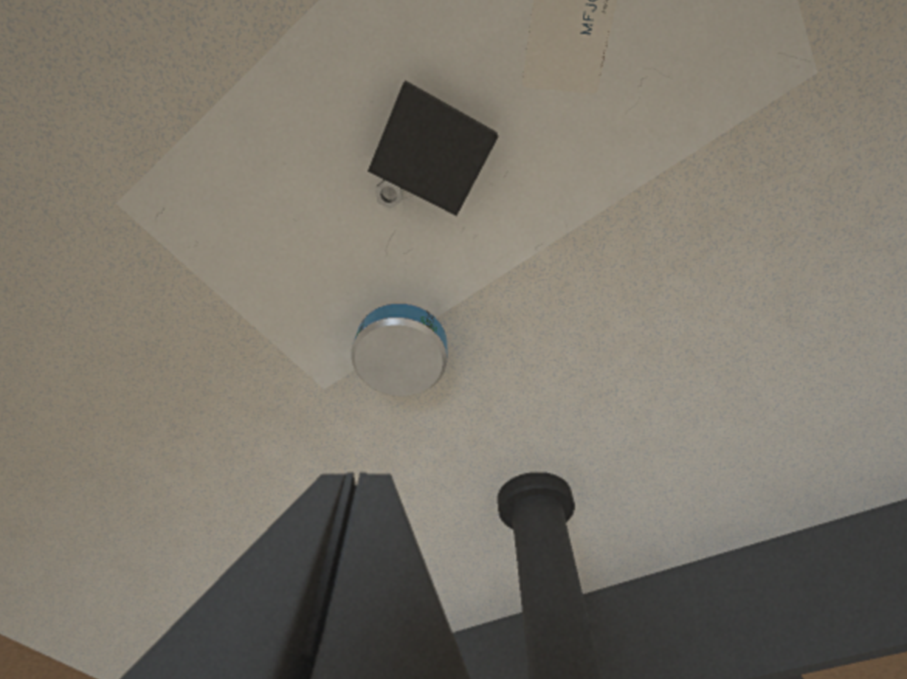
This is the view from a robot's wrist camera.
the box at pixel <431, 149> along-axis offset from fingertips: 0.290 m
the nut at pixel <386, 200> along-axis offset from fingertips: 0.306 m
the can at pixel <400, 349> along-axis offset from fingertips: 0.277 m
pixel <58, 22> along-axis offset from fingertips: 0.311 m
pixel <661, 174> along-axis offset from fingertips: 0.313 m
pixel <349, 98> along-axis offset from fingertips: 0.311 m
